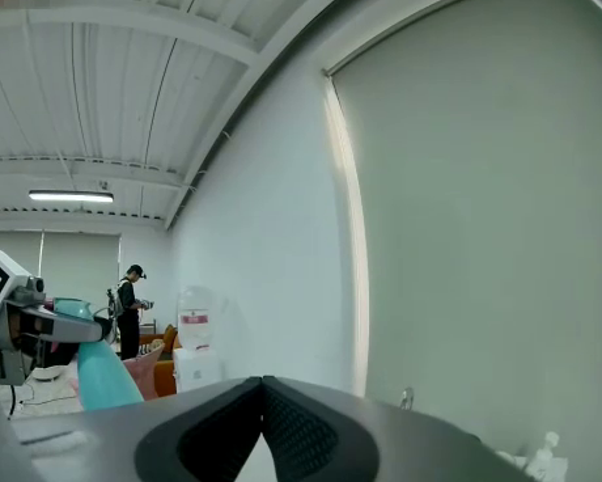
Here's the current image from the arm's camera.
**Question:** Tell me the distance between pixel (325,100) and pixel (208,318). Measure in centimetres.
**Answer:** roughly 154.2 centimetres

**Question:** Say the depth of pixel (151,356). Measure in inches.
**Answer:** roughly 39.9 inches

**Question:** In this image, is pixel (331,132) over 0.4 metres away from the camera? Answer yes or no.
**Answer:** yes

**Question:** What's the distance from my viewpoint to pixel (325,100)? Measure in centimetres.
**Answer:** roughly 97.5 centimetres

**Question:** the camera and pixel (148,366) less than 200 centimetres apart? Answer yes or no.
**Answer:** yes

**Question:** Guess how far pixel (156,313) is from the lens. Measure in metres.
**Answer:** roughly 3.074 metres

